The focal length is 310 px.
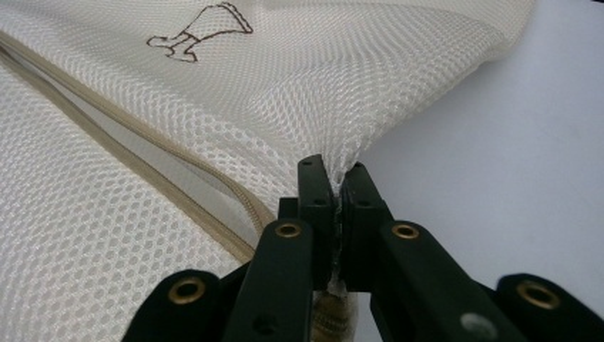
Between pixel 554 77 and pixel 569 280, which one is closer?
pixel 569 280

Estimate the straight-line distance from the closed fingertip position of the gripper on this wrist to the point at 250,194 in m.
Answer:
0.030

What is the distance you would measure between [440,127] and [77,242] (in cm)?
21.1

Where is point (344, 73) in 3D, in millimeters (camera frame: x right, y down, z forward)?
(21, -47, 150)

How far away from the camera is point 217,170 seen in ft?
0.440

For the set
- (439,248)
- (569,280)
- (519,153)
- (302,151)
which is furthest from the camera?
(519,153)

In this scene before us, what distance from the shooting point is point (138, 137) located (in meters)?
0.160

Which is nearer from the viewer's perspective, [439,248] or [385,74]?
[439,248]

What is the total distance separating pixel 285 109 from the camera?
0.157 meters

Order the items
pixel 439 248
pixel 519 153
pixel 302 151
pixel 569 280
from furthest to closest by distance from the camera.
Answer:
pixel 519 153
pixel 569 280
pixel 302 151
pixel 439 248

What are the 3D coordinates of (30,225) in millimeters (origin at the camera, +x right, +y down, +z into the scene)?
(-109, 22, 124)

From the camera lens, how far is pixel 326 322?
89 mm

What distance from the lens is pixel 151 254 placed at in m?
0.110

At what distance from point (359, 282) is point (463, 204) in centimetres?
13.1

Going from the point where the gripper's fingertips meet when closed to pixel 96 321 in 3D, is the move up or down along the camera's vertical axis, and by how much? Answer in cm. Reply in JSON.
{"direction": "down", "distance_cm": 4.0}

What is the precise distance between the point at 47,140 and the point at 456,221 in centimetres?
22.8

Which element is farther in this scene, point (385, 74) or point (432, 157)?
point (432, 157)

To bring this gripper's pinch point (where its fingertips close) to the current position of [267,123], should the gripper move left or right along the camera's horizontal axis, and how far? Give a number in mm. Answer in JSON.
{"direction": "left", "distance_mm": 26}

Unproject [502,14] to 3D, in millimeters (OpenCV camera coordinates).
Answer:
(170, -132, 259)

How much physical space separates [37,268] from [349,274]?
0.355 ft

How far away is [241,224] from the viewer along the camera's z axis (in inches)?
4.88

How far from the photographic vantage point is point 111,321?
0.095m

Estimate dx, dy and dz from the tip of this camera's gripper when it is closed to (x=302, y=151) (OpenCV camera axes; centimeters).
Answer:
(-0.8, -1.4, 1.8)

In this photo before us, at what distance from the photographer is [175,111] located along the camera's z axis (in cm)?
15.1

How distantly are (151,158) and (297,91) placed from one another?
0.263ft

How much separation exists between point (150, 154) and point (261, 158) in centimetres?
6.5

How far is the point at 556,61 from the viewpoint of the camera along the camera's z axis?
9.48 inches
